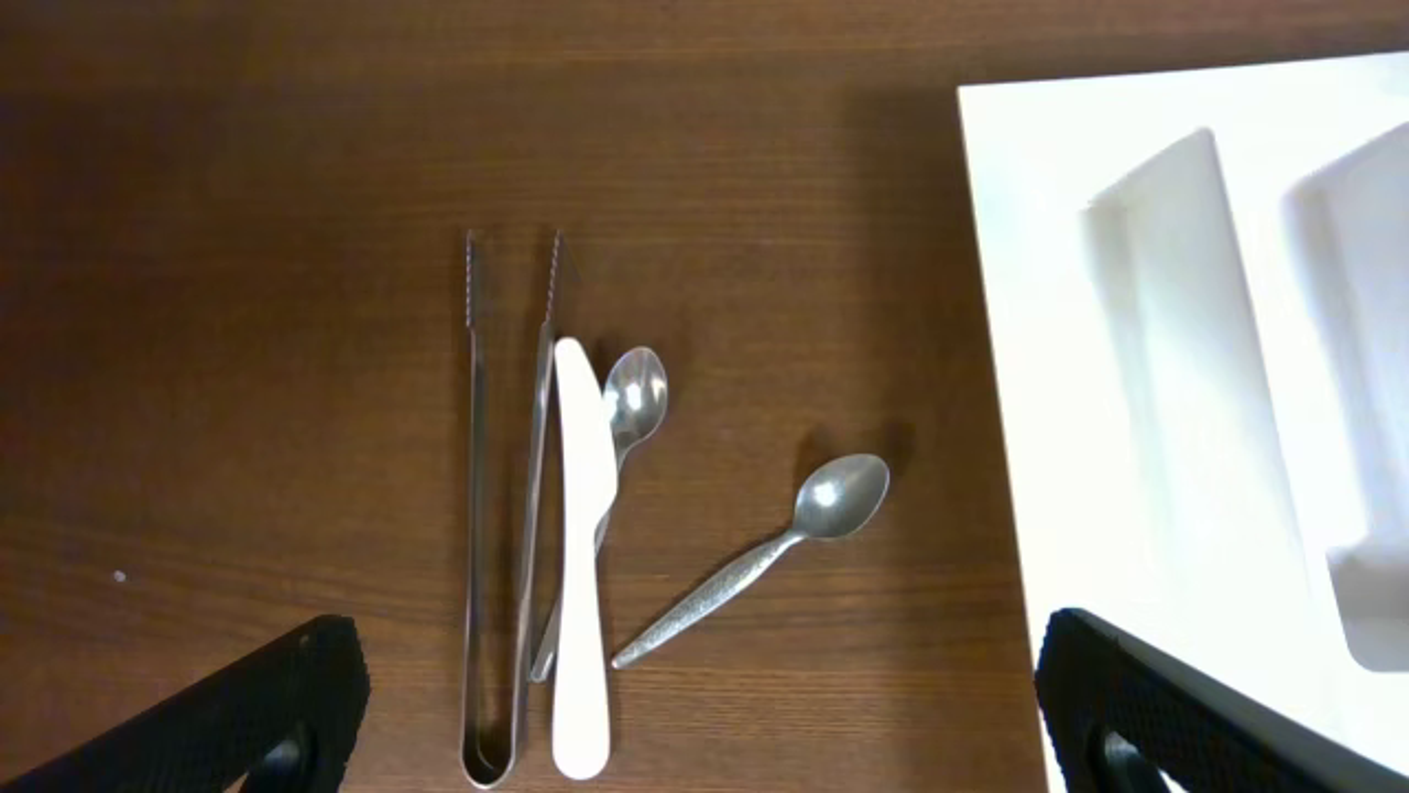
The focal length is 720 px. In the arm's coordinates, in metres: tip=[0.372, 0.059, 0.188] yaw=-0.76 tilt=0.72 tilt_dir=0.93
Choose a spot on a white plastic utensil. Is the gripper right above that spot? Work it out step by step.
White plastic utensil: pixel (588, 452)
Spot straight below the gripper: (749, 608)
Error right in the image ≈ -0.066 m
Error up in the image ≈ 0.063 m
Image right, in the arm's axes = (cos(yaw), sin(yaw)) = (cos(-0.76), sin(-0.76)) = (0.725, -0.689)
Image up, in the arm's axes = (-sin(yaw), cos(yaw)) = (0.689, 0.725)
Move = error right × image right + error up × image up = -0.066 × (0.725, -0.689) + 0.063 × (0.689, 0.725) = (-0.004, 0.091) m
New position = tip + move = (0.372, 0.059) + (-0.004, 0.091) = (0.368, 0.150) m
Distance to move = √((-0.004)² + 0.091²) = 0.091 m
Lined up (within 0.02 m)? 0.091 ≥ 0.02, so no
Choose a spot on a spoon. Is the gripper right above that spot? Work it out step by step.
Spoon: pixel (844, 487)
Spot straight below the gripper: (749, 608)
Error right in the image ≈ 0.037 m
Error up in the image ≈ 0.046 m
Image right, in the arm's axes = (cos(yaw), sin(yaw)) = (cos(-0.76), sin(-0.76)) = (0.725, -0.689)
Image up, in the arm's axes = (-sin(yaw), cos(yaw)) = (0.689, 0.725)
Move = error right × image right + error up × image up = 0.037 × (0.725, -0.689) + 0.046 × (0.689, 0.725) = (0.059, 0.008) m
New position = tip + move = (0.372, 0.059) + (0.059, 0.008) = (0.431, 0.067) m
Distance to move = √(0.059² + 0.008²) = 0.060 m
Lined up (within 0.02 m)? 0.060 ≥ 0.02, so no
